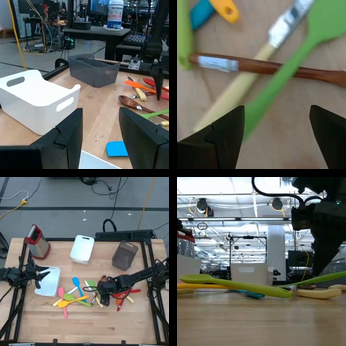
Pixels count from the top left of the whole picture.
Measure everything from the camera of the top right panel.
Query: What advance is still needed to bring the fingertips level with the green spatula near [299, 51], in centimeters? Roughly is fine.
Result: 4
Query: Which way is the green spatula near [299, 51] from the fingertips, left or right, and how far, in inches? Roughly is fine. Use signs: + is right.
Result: 1
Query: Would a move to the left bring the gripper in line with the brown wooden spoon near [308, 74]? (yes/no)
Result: no
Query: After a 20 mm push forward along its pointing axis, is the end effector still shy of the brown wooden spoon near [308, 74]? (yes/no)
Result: yes
